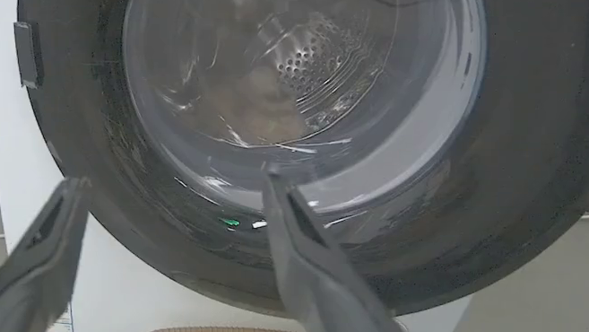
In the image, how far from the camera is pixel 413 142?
49.5 centimetres

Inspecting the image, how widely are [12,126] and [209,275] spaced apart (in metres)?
0.27

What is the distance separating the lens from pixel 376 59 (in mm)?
498

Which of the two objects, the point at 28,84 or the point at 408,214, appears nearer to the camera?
the point at 28,84

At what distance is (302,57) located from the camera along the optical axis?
0.49m

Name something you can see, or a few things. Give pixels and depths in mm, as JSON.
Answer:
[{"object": "door", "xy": [173, 182], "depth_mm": 474}]

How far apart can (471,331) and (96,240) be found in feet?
2.21

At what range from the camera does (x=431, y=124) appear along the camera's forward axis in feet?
1.59

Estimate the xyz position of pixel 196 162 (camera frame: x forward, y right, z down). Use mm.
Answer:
(502, -113, -2)

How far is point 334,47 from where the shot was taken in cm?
49.0

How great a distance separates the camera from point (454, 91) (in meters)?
0.47

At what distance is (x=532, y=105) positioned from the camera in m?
0.43

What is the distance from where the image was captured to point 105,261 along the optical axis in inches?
20.94

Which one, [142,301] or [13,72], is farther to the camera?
[142,301]

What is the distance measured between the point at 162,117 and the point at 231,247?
0.17 meters

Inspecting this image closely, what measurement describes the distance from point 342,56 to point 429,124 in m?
0.11

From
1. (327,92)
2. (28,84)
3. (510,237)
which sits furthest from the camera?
(327,92)

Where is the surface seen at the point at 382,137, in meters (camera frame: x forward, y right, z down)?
(0.513, 0.091, -0.030)
